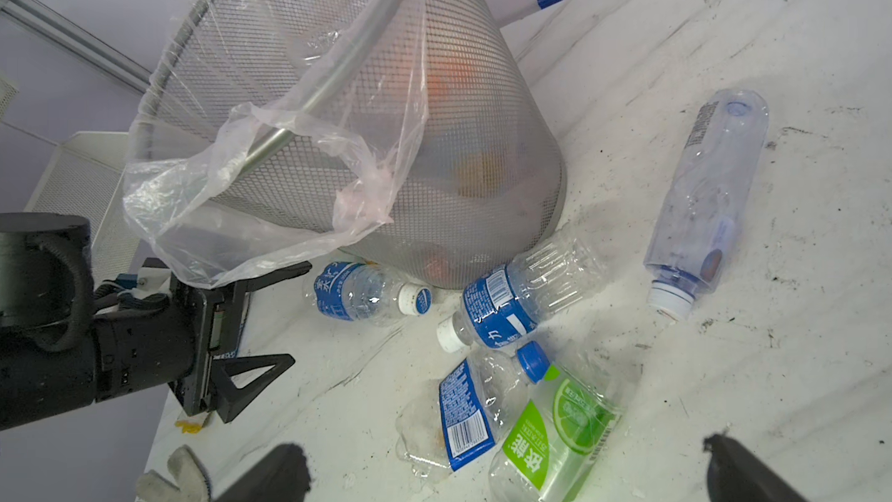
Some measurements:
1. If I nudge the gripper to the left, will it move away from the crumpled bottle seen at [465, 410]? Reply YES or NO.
NO
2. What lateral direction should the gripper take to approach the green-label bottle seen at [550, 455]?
right
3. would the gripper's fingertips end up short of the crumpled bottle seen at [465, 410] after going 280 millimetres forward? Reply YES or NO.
NO
